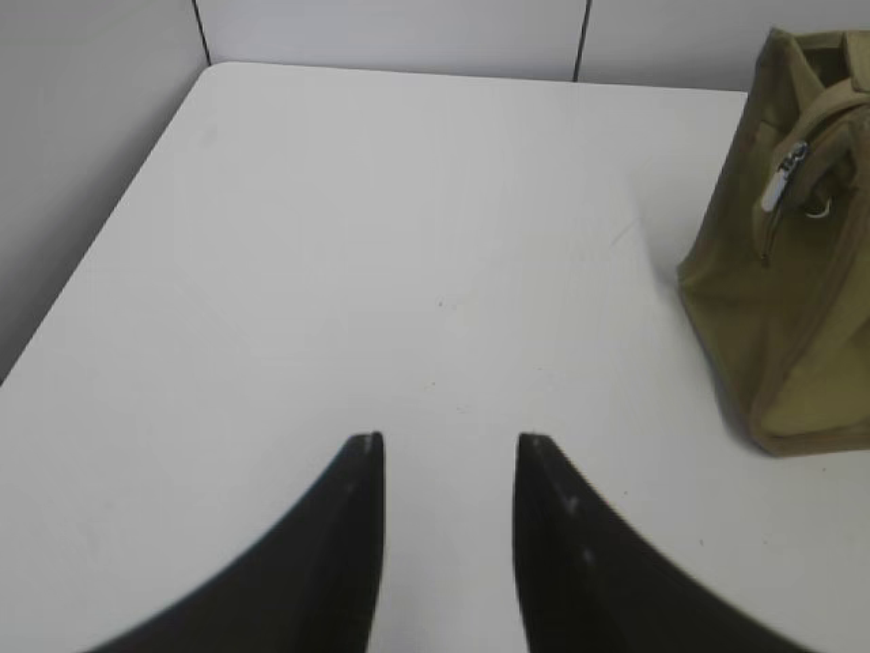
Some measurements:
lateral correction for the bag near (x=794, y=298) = right
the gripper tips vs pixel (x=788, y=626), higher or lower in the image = higher
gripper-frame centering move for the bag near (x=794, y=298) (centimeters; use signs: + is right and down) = (18.7, 5.3)
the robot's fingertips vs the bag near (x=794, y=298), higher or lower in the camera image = lower
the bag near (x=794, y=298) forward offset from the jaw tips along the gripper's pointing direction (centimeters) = 23.6
